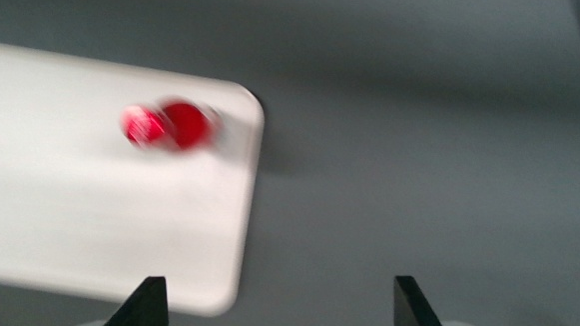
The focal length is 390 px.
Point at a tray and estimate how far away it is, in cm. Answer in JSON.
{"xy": [66, 221], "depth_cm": 44.9}
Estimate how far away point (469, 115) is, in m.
0.461
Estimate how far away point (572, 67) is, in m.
0.463
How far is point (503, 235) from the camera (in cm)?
47.1
